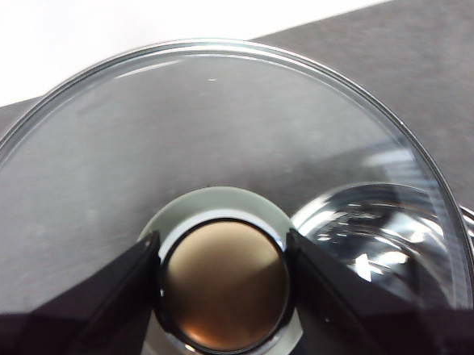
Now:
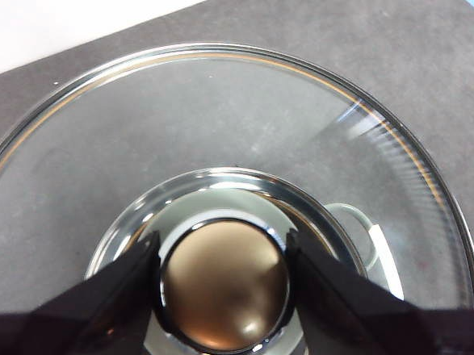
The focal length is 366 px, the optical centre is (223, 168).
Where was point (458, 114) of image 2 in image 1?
out of view
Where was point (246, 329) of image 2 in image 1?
moved
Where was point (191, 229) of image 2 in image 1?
moved
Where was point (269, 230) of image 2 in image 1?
moved
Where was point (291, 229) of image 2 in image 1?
on the gripper
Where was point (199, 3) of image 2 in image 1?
[355, 13]
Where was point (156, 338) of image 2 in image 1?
moved
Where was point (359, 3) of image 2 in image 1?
out of view
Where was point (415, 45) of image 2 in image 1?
out of view
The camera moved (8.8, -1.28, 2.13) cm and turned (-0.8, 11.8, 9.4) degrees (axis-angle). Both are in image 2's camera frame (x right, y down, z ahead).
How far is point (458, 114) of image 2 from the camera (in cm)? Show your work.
Same point in image 1: out of view, so can't triangulate
Depth ~ 60.0 cm
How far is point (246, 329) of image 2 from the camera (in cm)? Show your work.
Same point in image 1: it moved, so can't triangulate
Depth ~ 10.0 cm
